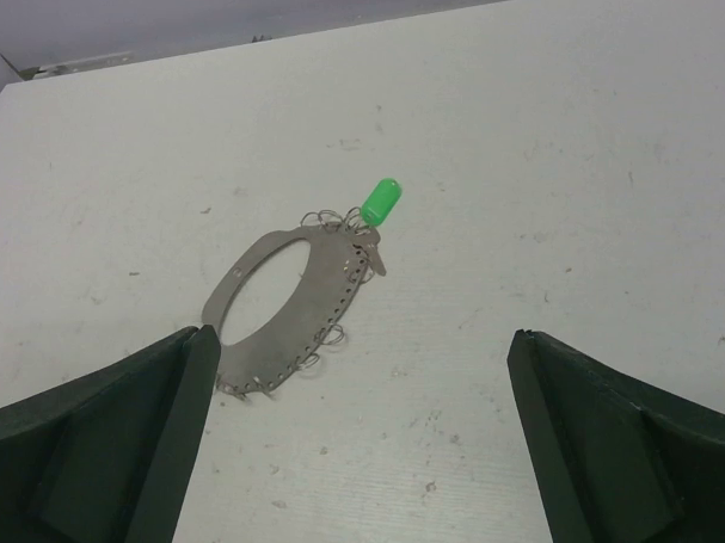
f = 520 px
Query: depth of the spot at 346,99
Answer in cm.
Result: 56.2 cm
Query: distance from camera to the spot at 548,97? Answer in cm.
Result: 48.1 cm
Query: Say which is nearer to the lens: the spot at 466,147 or the spot at 152,448.
Result: the spot at 152,448
Query: The spot at 647,290 — depth? Answer in cm.
Result: 35.6 cm
Query: Which is the far one, the spot at 432,259 or the spot at 204,265?
Result: the spot at 204,265
Query: Roughly how far is the spot at 466,147 from the spot at 204,265 in the actual scene? Answer in cm.
Result: 26.6 cm
